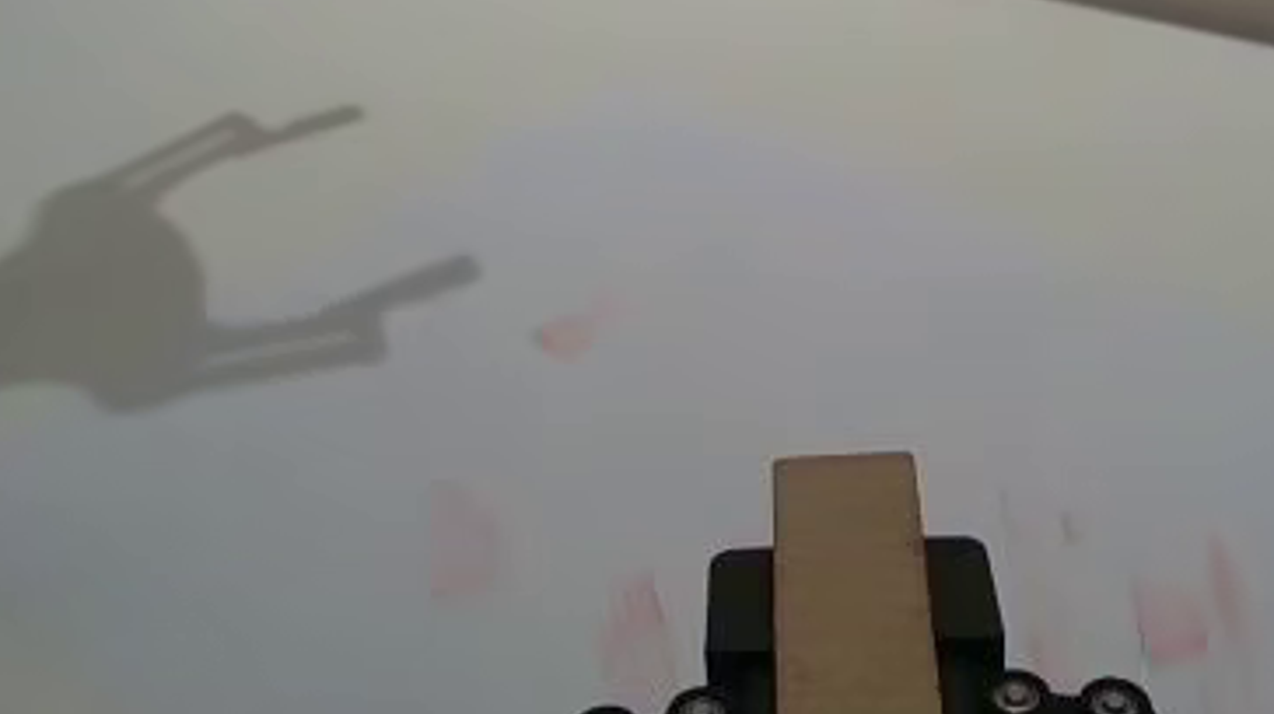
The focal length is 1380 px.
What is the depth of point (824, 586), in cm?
15.1
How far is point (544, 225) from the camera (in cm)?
34.3
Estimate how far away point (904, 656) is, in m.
0.145
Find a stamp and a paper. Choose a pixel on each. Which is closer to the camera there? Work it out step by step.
Stamp: pixel (852, 663), depth ≈ 14.5 cm
Paper: pixel (852, 271), depth ≈ 32.2 cm
Comparison: 14.5 < 32.2
Closer to the camera: stamp
